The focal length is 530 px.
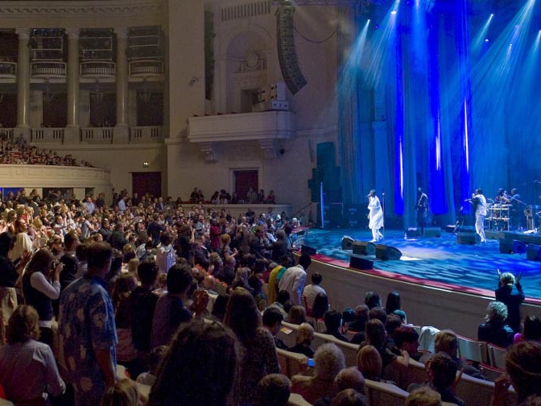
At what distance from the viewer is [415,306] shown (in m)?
8.36

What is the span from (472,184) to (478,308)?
11.6 m

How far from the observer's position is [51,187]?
2140cm

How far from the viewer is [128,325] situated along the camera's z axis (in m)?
3.73

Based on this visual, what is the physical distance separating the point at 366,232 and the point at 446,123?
495 cm

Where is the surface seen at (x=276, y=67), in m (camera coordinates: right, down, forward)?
(0.24, -5.98, 23.51)

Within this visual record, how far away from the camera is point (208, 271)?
812 cm

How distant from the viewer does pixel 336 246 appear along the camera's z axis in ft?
47.5

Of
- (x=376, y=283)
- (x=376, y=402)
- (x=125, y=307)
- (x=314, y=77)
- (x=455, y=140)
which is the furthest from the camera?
(x=314, y=77)

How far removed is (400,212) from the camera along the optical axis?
19384mm

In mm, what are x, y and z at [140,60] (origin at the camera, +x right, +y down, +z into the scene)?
(-6417, -7019, 25683)

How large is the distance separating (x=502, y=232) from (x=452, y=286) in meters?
7.39

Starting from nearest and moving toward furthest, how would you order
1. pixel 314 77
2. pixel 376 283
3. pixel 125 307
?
pixel 125 307
pixel 376 283
pixel 314 77

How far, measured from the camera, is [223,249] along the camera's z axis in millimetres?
9781

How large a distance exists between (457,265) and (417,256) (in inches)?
51.4

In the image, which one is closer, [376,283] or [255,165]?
[376,283]

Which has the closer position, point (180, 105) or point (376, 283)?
point (376, 283)

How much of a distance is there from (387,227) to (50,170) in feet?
44.6

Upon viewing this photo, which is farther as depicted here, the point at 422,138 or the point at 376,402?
the point at 422,138

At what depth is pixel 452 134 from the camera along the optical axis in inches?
763

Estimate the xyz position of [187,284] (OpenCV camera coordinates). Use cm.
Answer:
(-52, 51, 325)

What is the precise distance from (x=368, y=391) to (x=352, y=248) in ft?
31.9

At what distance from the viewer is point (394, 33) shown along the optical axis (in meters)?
19.2
